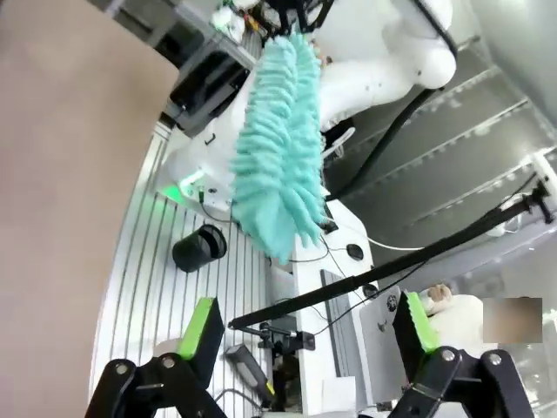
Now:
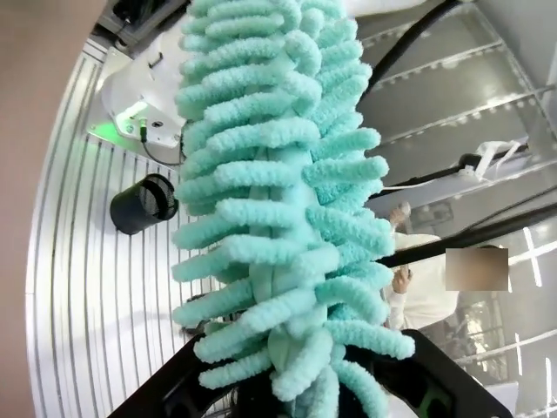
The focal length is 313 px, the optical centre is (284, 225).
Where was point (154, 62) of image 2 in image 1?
[209, 140]
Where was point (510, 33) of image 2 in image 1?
[534, 88]
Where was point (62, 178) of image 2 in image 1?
[136, 222]
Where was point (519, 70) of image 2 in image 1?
[547, 124]
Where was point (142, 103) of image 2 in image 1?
[200, 172]
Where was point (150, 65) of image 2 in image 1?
[206, 143]
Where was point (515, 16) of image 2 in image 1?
[535, 69]
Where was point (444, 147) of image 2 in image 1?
[482, 213]
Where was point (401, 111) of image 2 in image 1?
[440, 182]
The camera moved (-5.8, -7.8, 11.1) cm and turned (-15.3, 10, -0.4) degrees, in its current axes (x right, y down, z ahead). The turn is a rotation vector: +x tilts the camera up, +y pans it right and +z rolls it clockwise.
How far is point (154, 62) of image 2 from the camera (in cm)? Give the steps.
In image 1: (209, 140)
Lens distortion: too large to triangulate
Depth by eye ≈ 36.8 cm
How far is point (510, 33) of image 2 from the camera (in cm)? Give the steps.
In image 1: (534, 88)
Lens distortion: too large to triangulate
Depth by eye ≈ 178.7 cm
